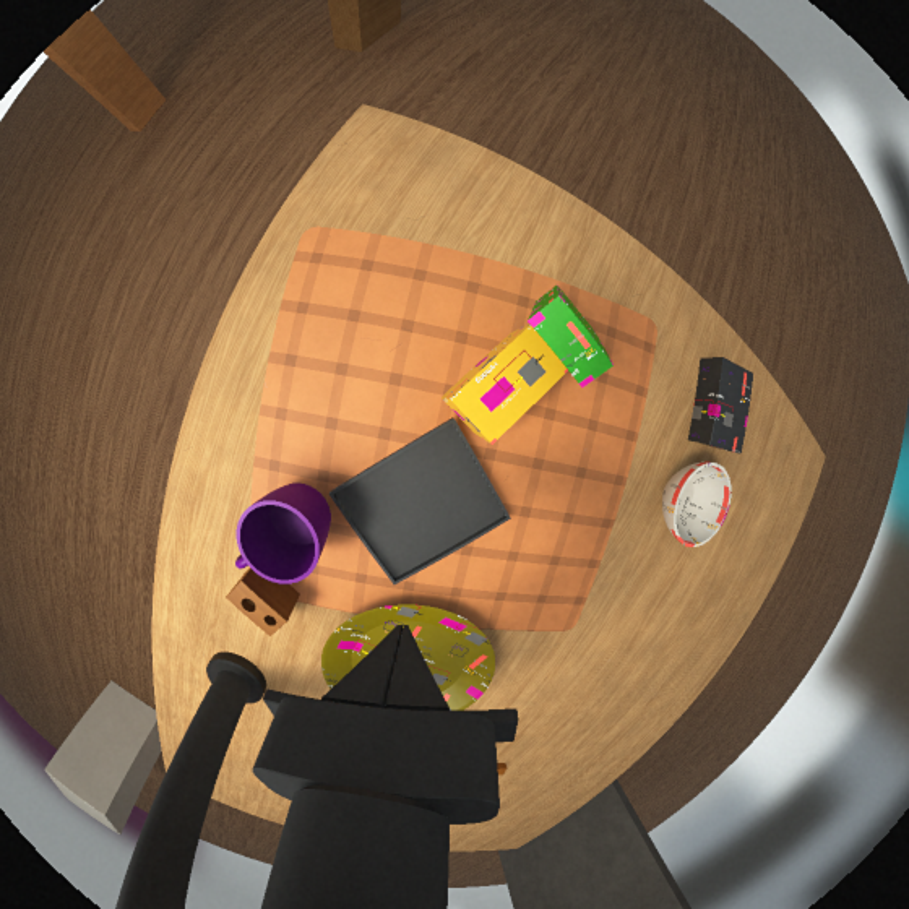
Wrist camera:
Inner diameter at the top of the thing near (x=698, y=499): 100 millimeters
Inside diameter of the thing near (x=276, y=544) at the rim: 72 millimeters
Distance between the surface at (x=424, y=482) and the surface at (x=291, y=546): 158 millimeters
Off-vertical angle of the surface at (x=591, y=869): 0 deg
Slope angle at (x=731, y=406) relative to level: 0 deg
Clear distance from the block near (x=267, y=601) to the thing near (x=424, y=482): 107 millimeters
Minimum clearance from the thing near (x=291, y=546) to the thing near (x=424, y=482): 9 millimeters
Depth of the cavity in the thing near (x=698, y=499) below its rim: 50 millimeters
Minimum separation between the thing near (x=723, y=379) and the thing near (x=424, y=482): 261 millimeters
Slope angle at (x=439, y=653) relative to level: 0 deg
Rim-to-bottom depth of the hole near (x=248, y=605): 13 millimeters
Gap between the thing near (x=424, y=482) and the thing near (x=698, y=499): 191 millimeters
